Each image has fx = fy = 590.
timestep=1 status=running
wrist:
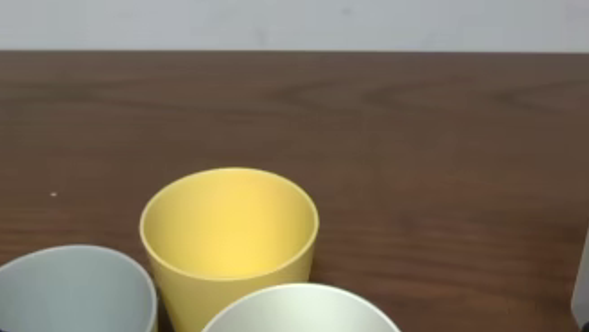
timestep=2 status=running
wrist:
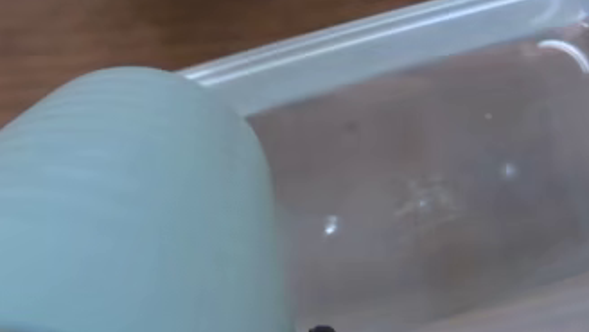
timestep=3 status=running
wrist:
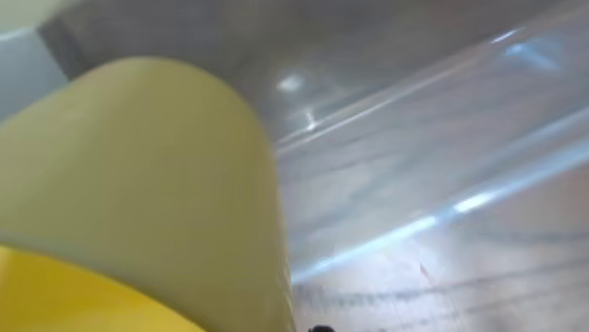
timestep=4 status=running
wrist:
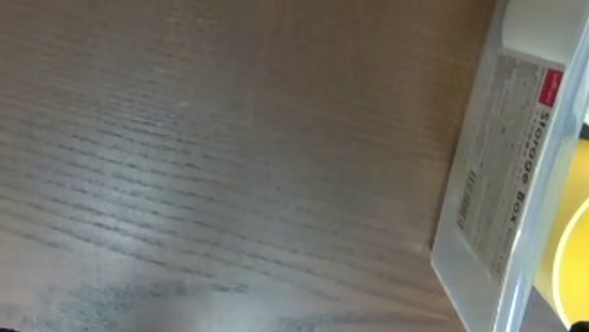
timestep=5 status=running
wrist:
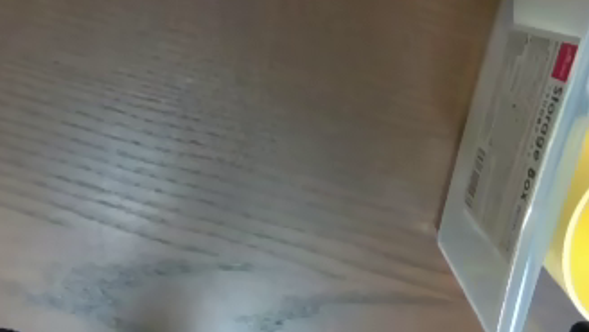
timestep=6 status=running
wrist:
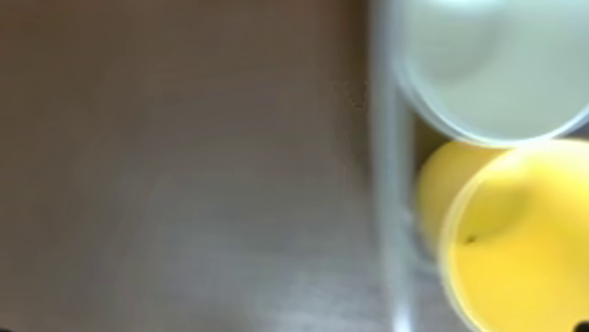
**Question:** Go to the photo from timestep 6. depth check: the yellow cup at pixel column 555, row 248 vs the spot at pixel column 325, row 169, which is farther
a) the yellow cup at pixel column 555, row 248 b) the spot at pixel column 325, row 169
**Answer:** b)

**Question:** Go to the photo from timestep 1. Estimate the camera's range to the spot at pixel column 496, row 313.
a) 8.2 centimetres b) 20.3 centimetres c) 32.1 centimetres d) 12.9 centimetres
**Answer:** c)

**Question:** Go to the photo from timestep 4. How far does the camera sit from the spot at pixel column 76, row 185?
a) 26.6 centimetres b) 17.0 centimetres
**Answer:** a)

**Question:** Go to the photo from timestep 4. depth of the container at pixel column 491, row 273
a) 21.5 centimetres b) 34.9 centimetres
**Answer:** a)

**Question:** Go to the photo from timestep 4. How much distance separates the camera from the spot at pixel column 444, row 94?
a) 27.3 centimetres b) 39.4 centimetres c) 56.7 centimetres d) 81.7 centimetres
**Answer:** a)

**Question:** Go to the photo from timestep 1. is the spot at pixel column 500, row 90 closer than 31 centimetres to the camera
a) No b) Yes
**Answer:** a)

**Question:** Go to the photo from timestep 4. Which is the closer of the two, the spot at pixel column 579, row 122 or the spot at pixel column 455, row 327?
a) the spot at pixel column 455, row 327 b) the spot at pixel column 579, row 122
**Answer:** b)

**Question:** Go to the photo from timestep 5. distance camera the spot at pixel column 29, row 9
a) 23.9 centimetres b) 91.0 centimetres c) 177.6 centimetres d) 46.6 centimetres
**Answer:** a)

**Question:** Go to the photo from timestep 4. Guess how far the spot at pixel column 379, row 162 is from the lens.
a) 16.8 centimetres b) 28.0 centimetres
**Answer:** b)

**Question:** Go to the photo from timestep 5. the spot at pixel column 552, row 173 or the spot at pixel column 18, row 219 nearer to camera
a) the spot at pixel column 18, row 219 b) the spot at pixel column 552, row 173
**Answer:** b)

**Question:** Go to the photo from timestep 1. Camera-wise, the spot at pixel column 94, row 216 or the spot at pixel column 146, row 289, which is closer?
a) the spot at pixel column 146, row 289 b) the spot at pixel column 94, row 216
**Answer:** a)

